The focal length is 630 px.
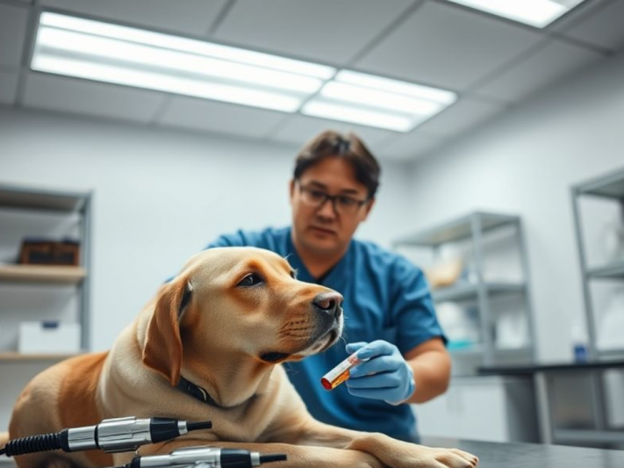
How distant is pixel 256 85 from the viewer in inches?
126

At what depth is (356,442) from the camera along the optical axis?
77 centimetres

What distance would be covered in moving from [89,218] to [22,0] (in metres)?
1.03

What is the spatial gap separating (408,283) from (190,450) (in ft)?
3.14

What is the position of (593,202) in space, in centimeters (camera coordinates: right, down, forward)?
(142, -16, 319)

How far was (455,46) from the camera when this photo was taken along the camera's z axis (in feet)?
9.47

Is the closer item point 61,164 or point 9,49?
point 9,49

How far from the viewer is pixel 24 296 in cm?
324

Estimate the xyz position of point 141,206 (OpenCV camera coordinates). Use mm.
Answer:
(-1000, -160, 3667)

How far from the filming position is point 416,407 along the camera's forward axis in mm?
3683

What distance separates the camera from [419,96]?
3415mm

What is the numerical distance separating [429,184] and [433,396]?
322 cm

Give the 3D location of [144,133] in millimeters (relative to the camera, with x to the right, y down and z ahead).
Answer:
(-1003, -604, 3740)

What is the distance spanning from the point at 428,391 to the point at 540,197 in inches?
101

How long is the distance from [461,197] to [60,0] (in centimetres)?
269

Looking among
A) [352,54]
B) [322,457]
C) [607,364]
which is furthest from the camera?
[352,54]

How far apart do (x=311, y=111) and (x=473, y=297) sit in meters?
1.48

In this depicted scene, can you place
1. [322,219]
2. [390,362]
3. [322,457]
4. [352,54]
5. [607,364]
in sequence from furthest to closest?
[352,54]
[607,364]
[322,219]
[390,362]
[322,457]

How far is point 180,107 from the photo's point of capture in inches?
136

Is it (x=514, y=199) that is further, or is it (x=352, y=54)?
(x=514, y=199)

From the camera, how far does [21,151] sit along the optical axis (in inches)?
134

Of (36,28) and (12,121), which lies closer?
(36,28)

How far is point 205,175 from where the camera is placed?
3893 mm
